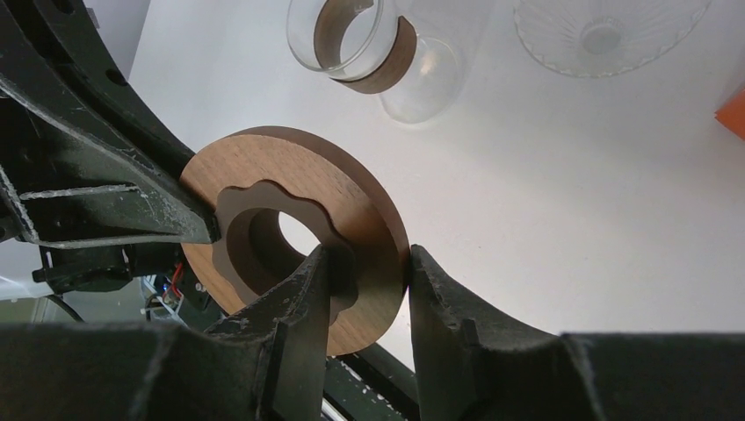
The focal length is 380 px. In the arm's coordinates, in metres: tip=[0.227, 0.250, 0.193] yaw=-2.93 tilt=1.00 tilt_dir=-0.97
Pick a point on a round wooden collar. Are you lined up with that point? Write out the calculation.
Round wooden collar: pixel (270, 171)
Where the gripper would land, going straight down: (371, 253)
Gap right in the picture ≈ -0.021 m
Gap up in the picture ≈ 0.030 m
Picture right, in the arm's axes = (cos(yaw), sin(yaw)) = (cos(-2.93), sin(-2.93)) = (-0.978, -0.210)
Picture up, in the arm's axes = (-sin(yaw), cos(yaw)) = (0.210, -0.978)
Move = gap right × picture right + gap up × picture up = -0.021 × (-0.978, -0.210) + 0.030 × (0.210, -0.978) = (0.027, -0.025) m
New position = tip + move = (0.227, 0.250) + (0.027, -0.025) = (0.254, 0.225) m
Length of the move = √(0.027² + (-0.025)²) = 0.037 m
Lined up (within 0.02 m)? 0.037 ≥ 0.02, so no
